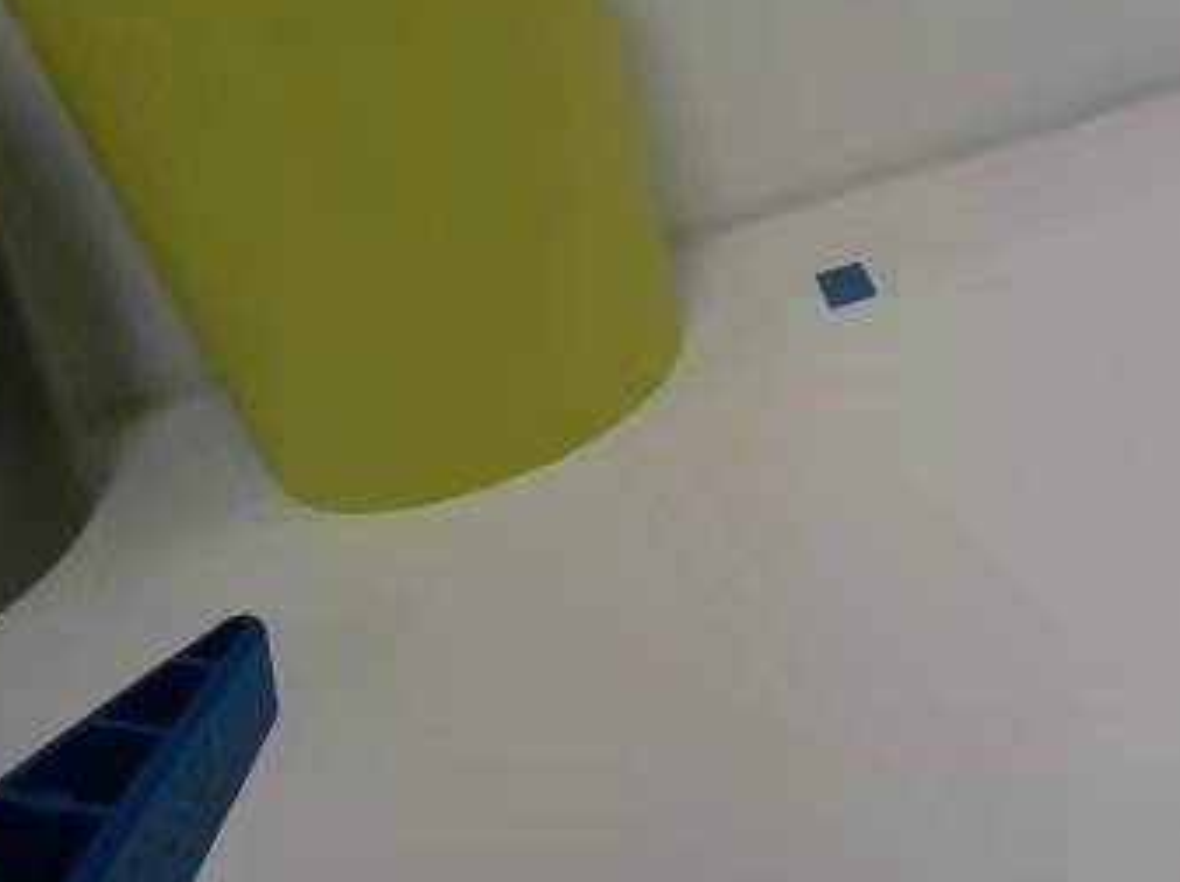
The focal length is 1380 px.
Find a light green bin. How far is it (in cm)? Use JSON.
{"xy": [348, 103], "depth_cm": 39.6}
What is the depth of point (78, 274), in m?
0.570
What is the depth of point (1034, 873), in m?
0.254
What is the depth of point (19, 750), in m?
0.376
